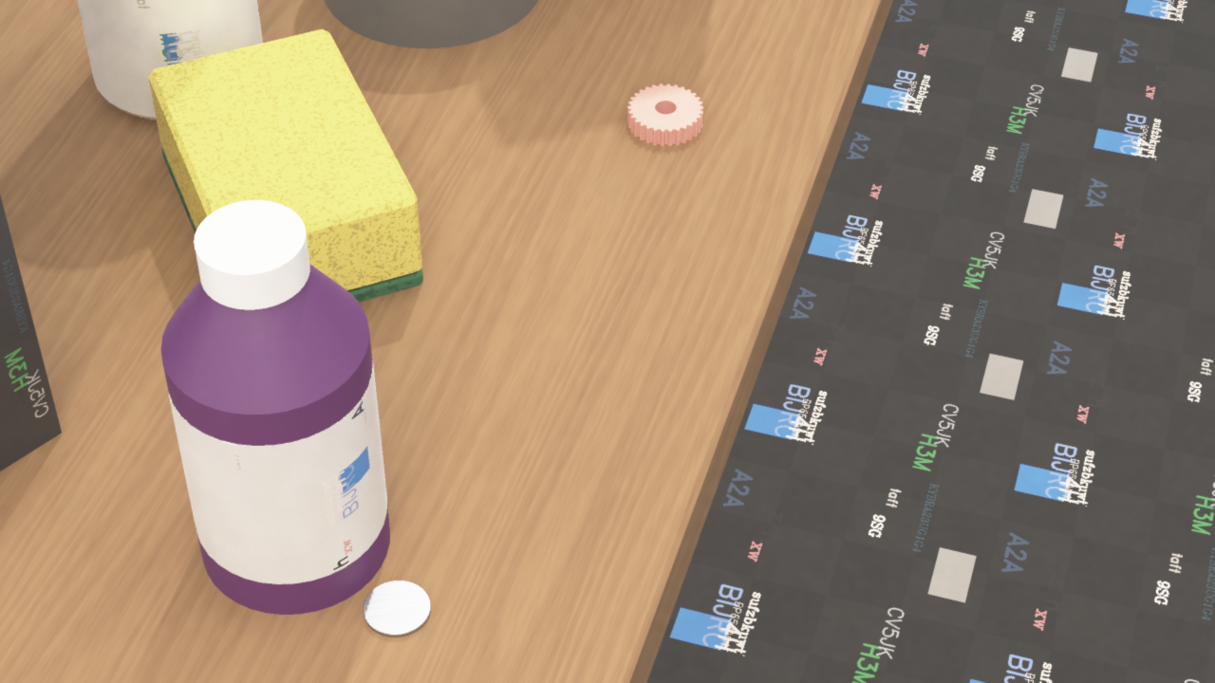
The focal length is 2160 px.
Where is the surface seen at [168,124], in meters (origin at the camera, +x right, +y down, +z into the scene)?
(-0.155, -0.076, 0.759)

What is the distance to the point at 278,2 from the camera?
0.875 meters

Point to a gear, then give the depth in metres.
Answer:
(665, 115), 0.813 metres

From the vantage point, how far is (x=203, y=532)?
645mm

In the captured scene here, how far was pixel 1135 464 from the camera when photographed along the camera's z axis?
5.244 feet

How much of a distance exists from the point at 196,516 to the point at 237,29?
23.2cm

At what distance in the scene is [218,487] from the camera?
2.029 feet

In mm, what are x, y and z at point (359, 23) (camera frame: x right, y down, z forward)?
(-99, -126, 855)

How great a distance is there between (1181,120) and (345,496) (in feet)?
4.592

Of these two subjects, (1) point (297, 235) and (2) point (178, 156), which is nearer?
(1) point (297, 235)

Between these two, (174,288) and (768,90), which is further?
(768,90)

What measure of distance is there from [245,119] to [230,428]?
0.628 feet

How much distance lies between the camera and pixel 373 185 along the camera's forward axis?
73.3 centimetres

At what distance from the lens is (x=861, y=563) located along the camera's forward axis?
153.0cm

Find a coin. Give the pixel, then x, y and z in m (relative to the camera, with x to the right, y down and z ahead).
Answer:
[397,609], at (-0.064, 0.081, 0.654)

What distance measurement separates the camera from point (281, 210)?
1.943 feet

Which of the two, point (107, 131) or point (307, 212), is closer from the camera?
point (307, 212)

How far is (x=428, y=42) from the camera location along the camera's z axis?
0.851 meters

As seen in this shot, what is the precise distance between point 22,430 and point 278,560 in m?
0.112
